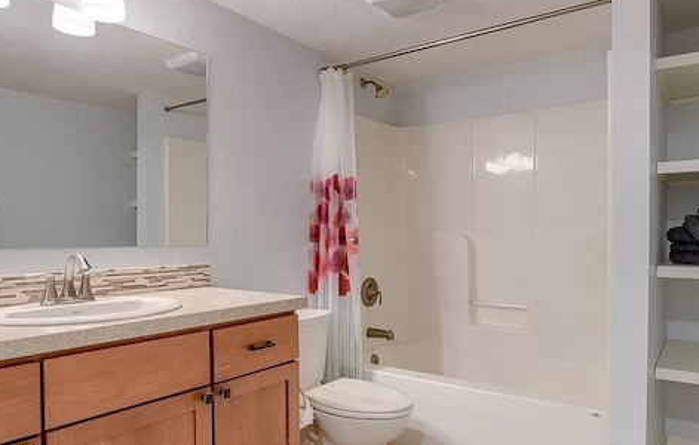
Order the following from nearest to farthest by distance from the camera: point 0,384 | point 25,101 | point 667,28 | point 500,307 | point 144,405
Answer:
point 0,384, point 144,405, point 25,101, point 667,28, point 500,307

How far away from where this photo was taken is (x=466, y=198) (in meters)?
3.30

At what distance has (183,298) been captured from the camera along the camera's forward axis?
1.91m

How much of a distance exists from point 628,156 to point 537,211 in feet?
3.84

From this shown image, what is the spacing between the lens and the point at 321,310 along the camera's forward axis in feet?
8.18

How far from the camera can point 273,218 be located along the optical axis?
2.60m

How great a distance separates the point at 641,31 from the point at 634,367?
3.98 feet

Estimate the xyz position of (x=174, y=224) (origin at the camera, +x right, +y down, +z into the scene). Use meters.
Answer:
(-0.72, 0.01, 2.15)

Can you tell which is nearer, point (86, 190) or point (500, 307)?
point (86, 190)

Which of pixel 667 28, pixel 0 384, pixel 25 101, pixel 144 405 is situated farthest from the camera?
pixel 667 28

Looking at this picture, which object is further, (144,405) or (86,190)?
(86,190)

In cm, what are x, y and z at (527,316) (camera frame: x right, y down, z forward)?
(106, 56, 302)

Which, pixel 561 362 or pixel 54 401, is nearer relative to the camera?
pixel 54 401

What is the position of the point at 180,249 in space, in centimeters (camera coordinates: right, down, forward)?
(-71, 12, 220)

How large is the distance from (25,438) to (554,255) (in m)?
2.60

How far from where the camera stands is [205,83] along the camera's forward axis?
7.48 feet

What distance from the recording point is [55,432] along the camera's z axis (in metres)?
1.25

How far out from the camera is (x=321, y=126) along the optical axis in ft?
9.22

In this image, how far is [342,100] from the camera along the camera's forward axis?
2.79 metres

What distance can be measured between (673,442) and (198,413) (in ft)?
7.59

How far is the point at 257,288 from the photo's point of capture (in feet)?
8.29

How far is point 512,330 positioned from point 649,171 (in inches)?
59.7

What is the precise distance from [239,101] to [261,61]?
27 cm
